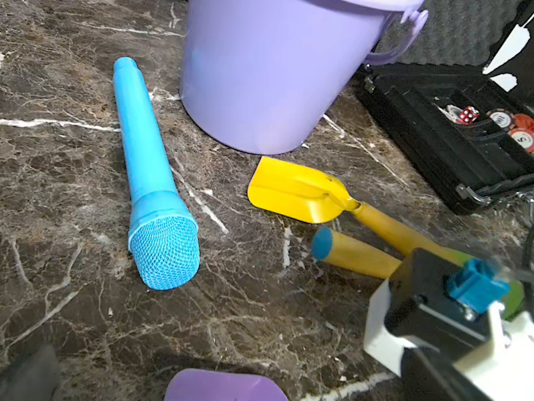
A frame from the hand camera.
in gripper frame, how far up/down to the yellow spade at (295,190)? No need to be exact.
Down by 3 inches

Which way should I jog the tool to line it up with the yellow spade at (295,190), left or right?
Right

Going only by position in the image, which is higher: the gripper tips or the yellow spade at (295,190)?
The yellow spade at (295,190)

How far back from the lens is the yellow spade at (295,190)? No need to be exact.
Around 13 inches

